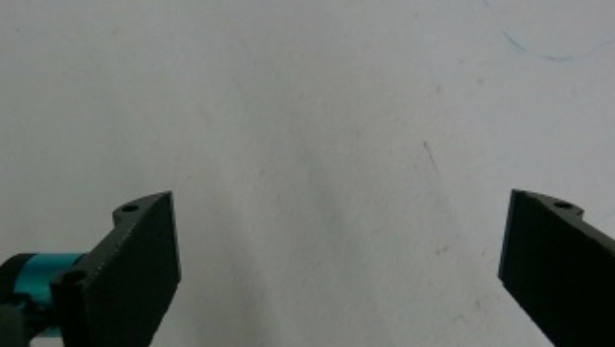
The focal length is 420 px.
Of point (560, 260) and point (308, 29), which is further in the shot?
point (308, 29)

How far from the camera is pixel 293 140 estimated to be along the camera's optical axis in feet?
0.557

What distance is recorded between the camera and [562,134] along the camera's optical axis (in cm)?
19.6

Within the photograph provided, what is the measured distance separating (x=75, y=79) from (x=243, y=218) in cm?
8.4

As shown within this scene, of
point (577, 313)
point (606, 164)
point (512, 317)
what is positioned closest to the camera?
point (577, 313)

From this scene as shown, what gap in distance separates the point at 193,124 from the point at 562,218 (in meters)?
0.127

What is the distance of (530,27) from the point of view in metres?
0.205

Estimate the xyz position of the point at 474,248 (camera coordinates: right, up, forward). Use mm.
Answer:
(70, -32, 175)

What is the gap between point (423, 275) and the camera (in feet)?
0.550

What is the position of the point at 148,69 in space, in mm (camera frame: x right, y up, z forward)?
(-63, 41, 164)

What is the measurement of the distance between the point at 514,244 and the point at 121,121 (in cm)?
13.9

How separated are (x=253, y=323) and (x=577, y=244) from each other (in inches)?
4.31

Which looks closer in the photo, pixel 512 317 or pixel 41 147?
pixel 41 147

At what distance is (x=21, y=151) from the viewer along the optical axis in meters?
0.148

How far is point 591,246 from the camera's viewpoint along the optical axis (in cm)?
7.5

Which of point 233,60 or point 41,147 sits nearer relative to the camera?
point 41,147

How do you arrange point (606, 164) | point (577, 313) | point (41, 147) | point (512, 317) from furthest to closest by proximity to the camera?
point (606, 164) > point (512, 317) > point (41, 147) > point (577, 313)

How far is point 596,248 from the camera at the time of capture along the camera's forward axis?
2.90 inches

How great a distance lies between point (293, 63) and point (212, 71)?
0.034 m

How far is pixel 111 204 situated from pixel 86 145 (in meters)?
0.025

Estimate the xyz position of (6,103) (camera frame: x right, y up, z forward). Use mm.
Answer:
(-112, 26, 151)

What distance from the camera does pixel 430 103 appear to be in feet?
0.609

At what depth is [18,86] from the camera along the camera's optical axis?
15.3cm
